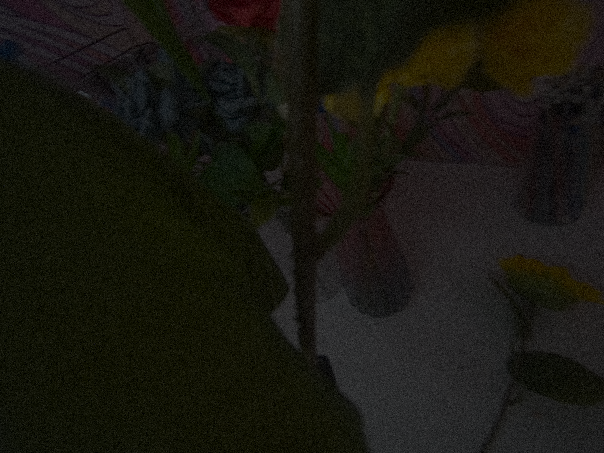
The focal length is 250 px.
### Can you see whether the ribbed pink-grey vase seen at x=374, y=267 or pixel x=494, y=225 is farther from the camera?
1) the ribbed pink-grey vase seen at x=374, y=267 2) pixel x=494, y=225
2

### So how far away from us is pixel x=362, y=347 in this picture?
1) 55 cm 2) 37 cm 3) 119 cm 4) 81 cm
2

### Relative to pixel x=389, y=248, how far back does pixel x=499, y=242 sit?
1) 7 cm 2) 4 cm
1

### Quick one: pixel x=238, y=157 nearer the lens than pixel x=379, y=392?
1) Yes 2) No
1

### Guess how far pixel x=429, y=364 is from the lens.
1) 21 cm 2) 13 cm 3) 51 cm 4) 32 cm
4

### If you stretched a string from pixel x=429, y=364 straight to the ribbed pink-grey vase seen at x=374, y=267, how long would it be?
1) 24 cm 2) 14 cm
2

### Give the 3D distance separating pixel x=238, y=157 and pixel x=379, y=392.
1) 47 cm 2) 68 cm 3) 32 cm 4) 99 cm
3

